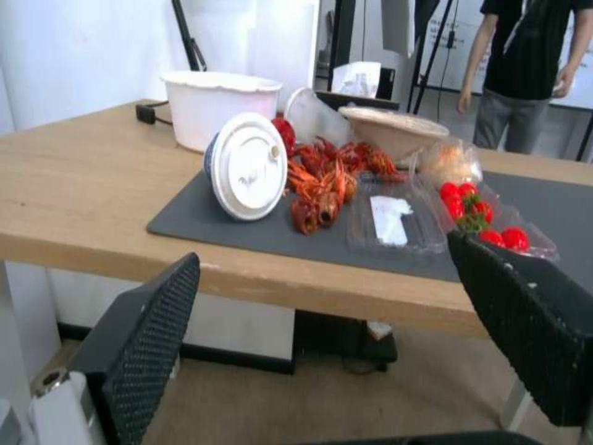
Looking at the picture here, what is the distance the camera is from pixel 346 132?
553mm

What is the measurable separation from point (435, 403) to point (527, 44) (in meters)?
1.619

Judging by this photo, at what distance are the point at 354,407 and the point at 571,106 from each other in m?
2.951

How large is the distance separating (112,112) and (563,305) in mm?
821

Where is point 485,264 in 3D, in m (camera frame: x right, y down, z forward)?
(0.059, 0.008, 0.096)

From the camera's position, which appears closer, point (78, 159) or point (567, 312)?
point (567, 312)

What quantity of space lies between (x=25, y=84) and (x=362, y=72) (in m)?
0.971

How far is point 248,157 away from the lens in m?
0.311

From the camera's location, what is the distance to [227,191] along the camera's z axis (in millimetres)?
306

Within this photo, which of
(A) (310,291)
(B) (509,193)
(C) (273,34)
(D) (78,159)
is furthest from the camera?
(C) (273,34)

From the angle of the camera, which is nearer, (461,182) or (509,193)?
(461,182)

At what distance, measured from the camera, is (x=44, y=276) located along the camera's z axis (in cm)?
101.3

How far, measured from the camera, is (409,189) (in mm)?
447

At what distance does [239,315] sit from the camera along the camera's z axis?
108.2cm

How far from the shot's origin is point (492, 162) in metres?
0.698

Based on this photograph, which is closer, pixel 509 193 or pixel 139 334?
pixel 139 334

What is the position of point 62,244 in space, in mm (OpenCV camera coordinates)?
(-211, 10, 263)

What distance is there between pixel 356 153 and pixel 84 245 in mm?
411

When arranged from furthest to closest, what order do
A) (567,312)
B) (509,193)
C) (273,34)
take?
(273,34) → (509,193) → (567,312)

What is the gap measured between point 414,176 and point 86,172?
0.466 m

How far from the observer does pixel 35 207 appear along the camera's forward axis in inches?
12.11

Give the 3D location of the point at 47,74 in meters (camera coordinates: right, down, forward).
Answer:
(-0.733, -0.337, 0.858)

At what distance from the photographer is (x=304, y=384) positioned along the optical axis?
112.9 cm
